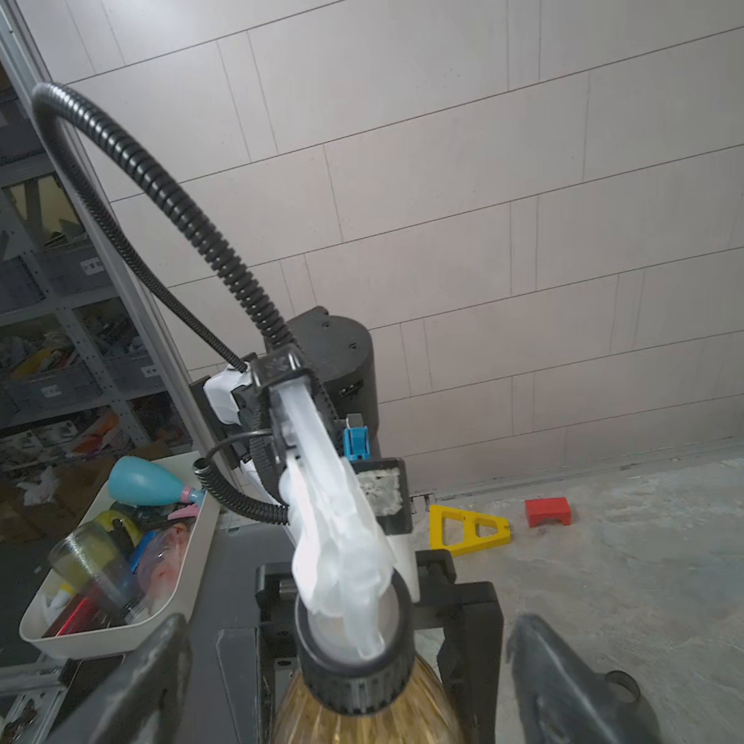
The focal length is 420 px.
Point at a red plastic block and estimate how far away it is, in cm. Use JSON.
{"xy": [544, 509], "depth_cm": 65.4}
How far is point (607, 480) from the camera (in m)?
0.698
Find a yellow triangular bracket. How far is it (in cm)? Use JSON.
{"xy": [473, 520], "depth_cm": 68.6}
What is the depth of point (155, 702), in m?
0.076
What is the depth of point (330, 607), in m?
0.091
